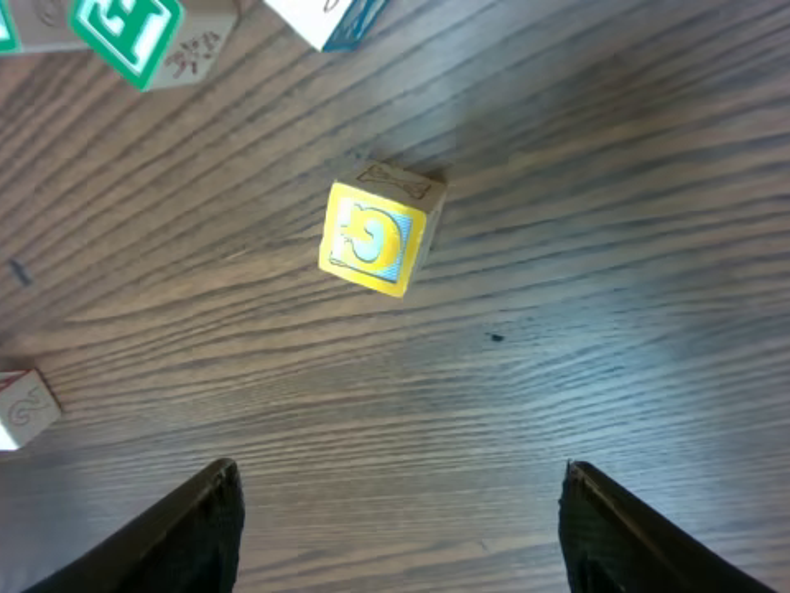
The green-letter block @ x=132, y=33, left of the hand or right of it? Looks like left.
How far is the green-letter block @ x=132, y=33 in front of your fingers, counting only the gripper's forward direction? Approx. 0.094 m.
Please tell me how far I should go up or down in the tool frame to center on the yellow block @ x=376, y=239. Move 0.020 m up.
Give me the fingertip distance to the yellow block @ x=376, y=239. The yellow block @ x=376, y=239 is 0.081 m away.
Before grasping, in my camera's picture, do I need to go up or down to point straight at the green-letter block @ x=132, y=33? It's up.
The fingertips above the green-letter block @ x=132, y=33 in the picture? No.
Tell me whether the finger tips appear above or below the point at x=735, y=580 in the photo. In the photo, the finger tips are above the point at x=735, y=580.
